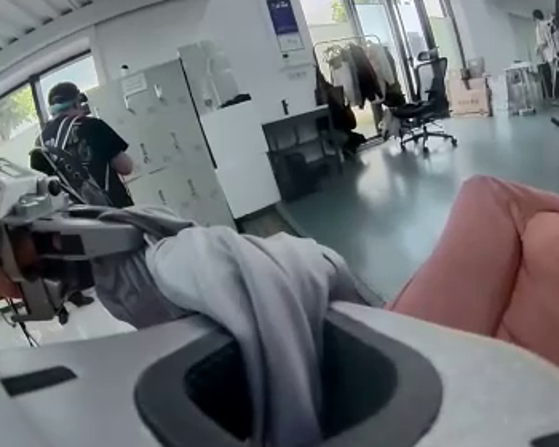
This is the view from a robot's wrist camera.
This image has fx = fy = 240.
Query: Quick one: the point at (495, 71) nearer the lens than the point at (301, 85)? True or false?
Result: False
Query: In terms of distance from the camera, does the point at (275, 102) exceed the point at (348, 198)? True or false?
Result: True
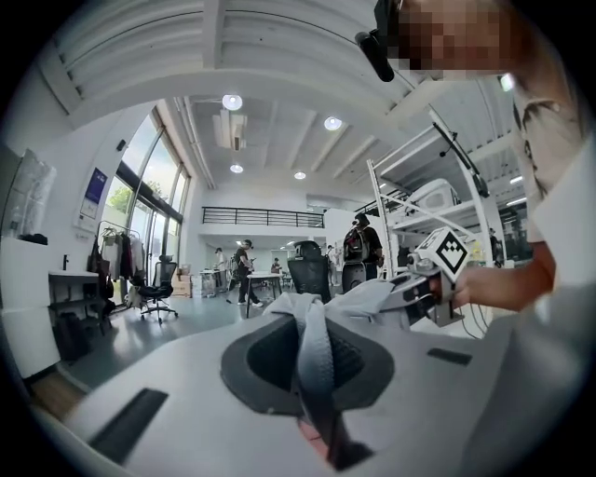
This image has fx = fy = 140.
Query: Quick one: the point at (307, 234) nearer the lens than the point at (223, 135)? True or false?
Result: False
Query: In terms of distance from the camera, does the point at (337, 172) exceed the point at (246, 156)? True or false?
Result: True
